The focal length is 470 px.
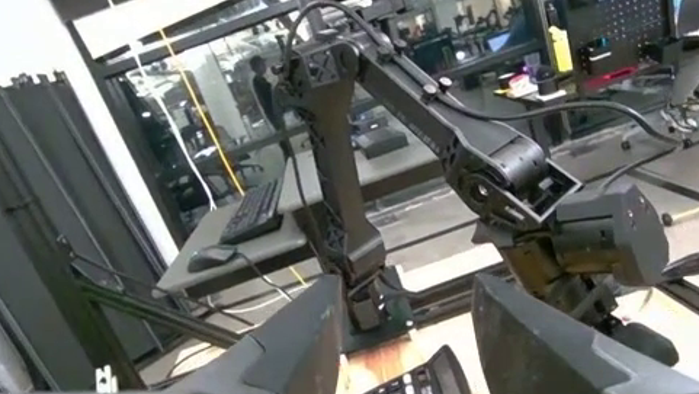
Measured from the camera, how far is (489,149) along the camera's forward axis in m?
0.40

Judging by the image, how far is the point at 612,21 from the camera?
202.8cm

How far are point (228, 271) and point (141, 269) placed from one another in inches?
99.30

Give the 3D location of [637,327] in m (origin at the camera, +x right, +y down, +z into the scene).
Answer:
(0.257, 0.117, 0.403)

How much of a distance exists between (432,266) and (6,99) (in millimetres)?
2929

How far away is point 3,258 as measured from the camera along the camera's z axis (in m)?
2.60

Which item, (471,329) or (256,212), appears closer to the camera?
(471,329)

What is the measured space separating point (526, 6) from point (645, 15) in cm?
151.7

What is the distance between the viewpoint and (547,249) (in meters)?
0.39

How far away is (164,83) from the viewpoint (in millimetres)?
3508

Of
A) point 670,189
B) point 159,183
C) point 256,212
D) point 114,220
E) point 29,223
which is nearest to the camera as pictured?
point 29,223

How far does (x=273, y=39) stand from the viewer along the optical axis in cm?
349.3

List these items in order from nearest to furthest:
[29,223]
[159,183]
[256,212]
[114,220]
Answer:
[29,223], [256,212], [114,220], [159,183]

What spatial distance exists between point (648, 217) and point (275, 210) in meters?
0.92

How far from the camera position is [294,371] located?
0.06 m

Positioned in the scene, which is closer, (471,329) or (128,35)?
(471,329)

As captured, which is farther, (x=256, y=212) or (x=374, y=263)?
(x=256, y=212)

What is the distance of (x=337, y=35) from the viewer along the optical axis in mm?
490

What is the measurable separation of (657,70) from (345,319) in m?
2.18

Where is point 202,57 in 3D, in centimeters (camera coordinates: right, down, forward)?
(-106.5, -101.3, 348.9)

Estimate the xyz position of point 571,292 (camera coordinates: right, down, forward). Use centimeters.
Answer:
(19.2, 8.3, 39.3)

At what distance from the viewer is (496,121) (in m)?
0.42

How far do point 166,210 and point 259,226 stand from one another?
2715 mm
